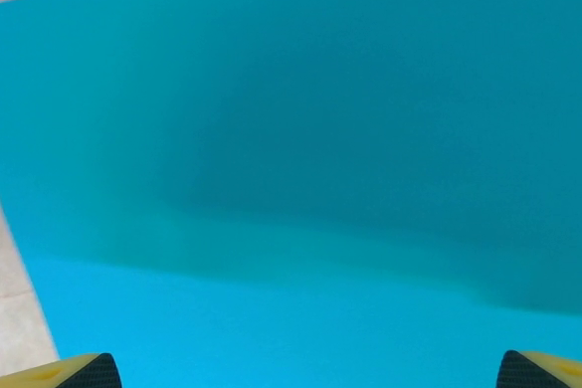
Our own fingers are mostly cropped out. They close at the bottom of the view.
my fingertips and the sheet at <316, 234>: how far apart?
38 mm
